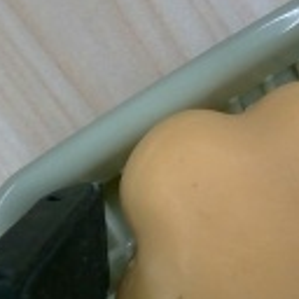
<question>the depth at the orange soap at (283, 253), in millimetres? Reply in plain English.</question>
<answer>In camera coordinates, the orange soap at (283, 253) has a depth of 71 millimetres.</answer>
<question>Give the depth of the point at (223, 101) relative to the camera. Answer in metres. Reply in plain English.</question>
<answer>Along the camera's viewing axis, the point at (223, 101) is 0.12 metres out.</answer>
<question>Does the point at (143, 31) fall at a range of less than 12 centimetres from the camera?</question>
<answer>no</answer>
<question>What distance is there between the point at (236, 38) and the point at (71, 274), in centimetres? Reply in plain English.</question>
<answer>Between the point at (236, 38) and the point at (71, 274), the distance is 6 centimetres.</answer>
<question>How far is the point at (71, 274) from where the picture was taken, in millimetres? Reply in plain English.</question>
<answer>Seen from the camera, the point at (71, 274) lies at a depth of 78 millimetres.</answer>
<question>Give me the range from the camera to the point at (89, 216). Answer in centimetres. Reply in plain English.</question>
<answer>The point at (89, 216) sits 9 centimetres from the camera.</answer>
